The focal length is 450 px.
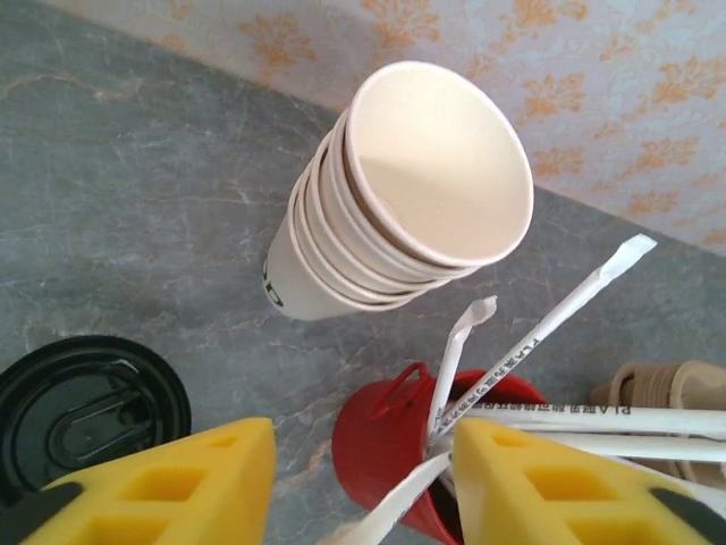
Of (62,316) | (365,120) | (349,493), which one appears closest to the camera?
(365,120)

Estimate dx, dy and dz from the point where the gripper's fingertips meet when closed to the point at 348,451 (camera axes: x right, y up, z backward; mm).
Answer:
(-7, -79, -191)

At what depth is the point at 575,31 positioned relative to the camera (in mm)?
303

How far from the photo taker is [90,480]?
0.065 meters

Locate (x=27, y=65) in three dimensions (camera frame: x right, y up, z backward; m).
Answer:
(-0.215, 0.136, -0.288)

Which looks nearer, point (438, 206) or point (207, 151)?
point (438, 206)

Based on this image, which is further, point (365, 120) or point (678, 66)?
point (678, 66)

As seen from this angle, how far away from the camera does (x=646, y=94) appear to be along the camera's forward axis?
35.1 centimetres

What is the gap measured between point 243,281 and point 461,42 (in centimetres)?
23.1

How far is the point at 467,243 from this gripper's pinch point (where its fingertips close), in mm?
99

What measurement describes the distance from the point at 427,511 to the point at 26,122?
326mm

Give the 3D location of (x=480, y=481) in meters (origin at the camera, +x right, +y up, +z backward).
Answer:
(0.022, -0.038, -0.080)

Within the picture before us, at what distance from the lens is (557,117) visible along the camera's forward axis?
382 mm

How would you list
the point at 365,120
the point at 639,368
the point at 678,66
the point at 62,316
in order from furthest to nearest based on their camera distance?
the point at 639,368 → the point at 678,66 → the point at 62,316 → the point at 365,120

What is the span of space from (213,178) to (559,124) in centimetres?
29.6

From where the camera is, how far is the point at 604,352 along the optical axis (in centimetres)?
45.0

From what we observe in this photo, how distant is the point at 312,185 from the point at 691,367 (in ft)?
1.118

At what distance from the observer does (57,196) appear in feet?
0.903

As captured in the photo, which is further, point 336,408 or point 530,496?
point 336,408

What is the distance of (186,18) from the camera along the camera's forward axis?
0.320m

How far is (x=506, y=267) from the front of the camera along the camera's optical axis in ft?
1.386

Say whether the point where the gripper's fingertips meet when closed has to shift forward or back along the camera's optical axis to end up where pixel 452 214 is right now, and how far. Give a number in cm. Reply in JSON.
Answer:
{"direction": "forward", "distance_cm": 7.8}

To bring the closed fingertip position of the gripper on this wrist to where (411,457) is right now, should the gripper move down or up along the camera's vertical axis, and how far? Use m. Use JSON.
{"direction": "down", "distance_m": 0.055}

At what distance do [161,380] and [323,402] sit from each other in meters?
0.123

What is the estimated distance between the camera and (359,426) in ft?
0.914

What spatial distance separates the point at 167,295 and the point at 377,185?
0.186 metres

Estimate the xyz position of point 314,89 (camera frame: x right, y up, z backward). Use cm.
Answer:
(-3.6, 15.4, -37.2)
